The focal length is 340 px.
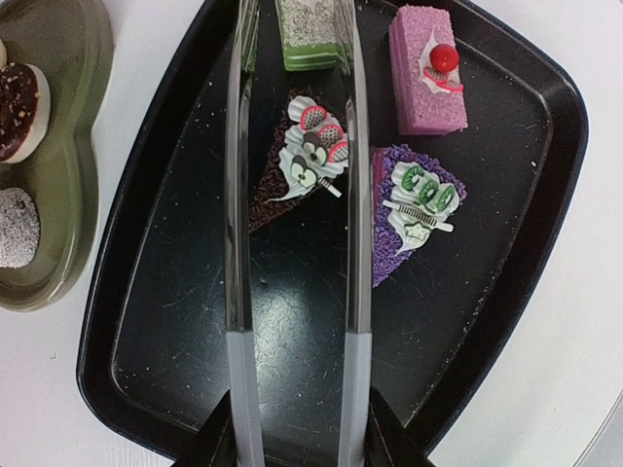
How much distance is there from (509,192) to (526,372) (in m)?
0.140

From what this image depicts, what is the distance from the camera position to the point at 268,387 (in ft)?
0.655

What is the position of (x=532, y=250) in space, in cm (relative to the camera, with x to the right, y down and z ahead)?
(14.0, 1.0, 17.3)

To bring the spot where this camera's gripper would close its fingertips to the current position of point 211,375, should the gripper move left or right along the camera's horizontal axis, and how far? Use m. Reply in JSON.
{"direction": "left", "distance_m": 0.060}

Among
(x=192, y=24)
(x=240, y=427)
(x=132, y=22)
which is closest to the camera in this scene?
(x=240, y=427)

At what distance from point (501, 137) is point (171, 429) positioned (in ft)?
0.977

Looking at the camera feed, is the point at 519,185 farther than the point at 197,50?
Yes

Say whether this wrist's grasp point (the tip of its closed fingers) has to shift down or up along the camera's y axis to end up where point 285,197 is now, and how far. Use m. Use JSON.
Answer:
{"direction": "up", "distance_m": 0.068}

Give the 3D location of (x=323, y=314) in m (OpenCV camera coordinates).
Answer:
(0.011, 0.047, 0.193)

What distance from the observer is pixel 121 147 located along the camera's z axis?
0.589 ft

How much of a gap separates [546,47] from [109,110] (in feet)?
0.992

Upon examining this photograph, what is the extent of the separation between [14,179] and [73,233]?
0.079m

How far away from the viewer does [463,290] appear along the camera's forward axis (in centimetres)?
19.3

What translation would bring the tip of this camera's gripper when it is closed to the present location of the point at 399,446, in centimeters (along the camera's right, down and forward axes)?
(2.2, -0.4, -3.0)

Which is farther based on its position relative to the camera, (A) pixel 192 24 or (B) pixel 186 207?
(B) pixel 186 207

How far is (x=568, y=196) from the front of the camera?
0.160 m

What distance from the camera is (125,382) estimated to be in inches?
7.86

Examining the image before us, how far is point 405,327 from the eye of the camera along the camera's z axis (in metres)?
0.195

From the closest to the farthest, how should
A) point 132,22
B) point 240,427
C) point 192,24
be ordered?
point 240,427
point 192,24
point 132,22

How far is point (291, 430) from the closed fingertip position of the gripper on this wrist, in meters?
0.140

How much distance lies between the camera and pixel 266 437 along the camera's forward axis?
20.6cm

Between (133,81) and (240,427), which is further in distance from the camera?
(133,81)

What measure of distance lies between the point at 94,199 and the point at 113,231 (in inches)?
1.51

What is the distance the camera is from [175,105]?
16.3 cm

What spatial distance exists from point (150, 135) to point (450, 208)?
6.09 inches

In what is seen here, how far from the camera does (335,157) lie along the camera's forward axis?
0.143 metres

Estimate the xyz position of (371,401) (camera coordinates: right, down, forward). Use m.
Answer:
(0.018, 0.045, 0.082)
